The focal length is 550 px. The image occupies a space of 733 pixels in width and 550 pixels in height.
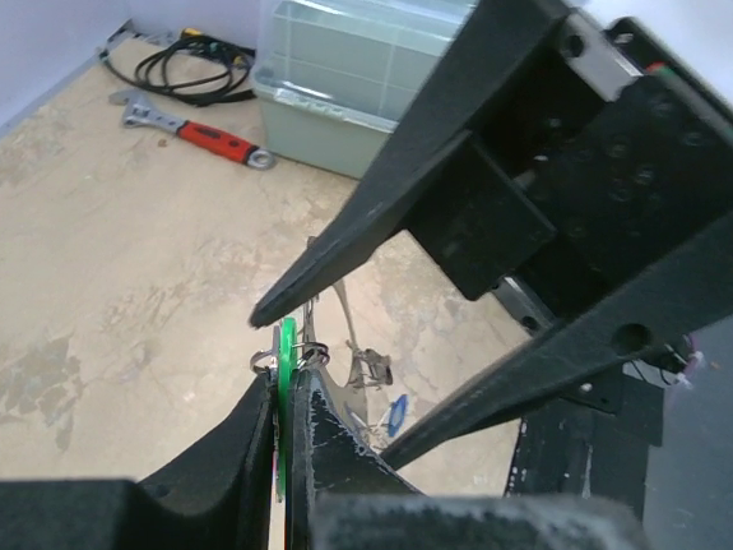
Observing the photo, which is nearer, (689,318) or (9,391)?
(689,318)

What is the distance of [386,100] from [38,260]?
0.413 m

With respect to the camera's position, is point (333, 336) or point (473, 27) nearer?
point (473, 27)

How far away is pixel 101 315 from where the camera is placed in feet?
1.753

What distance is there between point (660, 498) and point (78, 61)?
2.974 ft

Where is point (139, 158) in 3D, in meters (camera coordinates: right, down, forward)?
(-0.290, -0.148, 0.679)

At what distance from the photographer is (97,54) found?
2.634ft

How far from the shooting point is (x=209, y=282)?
22.71 inches

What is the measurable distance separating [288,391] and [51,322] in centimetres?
49.5

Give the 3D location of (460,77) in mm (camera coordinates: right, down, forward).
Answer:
(25, -54, 153)

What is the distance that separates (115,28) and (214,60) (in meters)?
0.194

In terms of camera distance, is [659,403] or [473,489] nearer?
[473,489]

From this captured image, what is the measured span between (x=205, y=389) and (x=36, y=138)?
1.439 ft

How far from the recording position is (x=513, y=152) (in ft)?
0.598

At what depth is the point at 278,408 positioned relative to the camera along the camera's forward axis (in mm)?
124

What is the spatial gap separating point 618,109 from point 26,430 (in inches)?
20.10

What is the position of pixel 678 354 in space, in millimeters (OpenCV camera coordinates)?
(319, 82, 584)

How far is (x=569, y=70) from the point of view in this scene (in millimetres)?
163

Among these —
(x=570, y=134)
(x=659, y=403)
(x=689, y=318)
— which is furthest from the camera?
(x=659, y=403)

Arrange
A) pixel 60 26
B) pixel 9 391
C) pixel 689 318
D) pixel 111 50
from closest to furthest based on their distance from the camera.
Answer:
pixel 689 318, pixel 9 391, pixel 60 26, pixel 111 50

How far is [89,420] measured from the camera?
46.9cm

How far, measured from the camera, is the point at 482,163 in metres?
0.182

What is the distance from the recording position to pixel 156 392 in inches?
19.46
